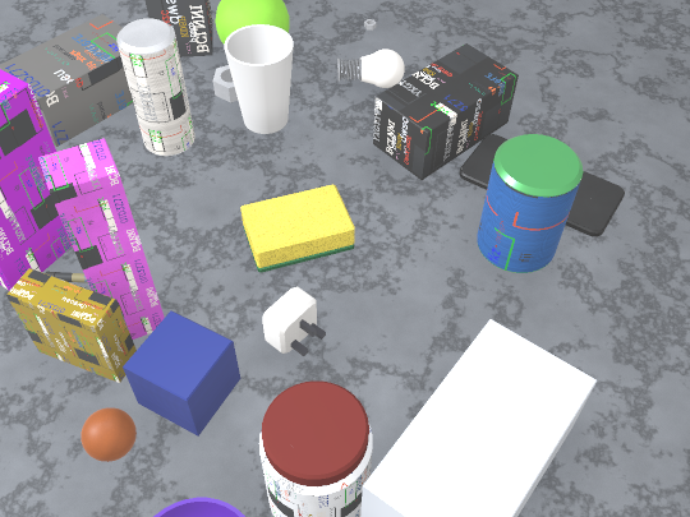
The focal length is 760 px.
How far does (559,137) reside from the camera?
814 millimetres

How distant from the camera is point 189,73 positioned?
878 millimetres

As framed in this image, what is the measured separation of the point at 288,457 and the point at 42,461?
0.230 metres

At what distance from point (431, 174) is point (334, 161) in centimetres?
10.1

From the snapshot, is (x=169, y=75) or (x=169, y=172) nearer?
(x=169, y=75)

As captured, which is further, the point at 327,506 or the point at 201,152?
the point at 201,152

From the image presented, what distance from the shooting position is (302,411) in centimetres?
48.4

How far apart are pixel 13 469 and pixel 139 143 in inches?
14.27

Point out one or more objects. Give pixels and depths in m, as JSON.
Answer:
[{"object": "sponge", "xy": [298, 227], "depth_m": 0.689}, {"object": "bulb", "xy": [373, 69], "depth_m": 0.836}]

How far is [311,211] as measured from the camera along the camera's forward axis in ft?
2.304

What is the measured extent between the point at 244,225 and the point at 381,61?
0.847ft

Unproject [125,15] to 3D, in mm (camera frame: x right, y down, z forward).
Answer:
(-272, -302, 948)

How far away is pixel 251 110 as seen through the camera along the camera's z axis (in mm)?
787

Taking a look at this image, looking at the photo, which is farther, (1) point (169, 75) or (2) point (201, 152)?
(2) point (201, 152)

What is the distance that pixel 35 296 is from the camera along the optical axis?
576 mm

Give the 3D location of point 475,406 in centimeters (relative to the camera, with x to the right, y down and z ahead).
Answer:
(9.1, 10.3, 52.5)

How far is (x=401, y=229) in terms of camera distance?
0.730 metres

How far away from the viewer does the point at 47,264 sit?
0.695 meters
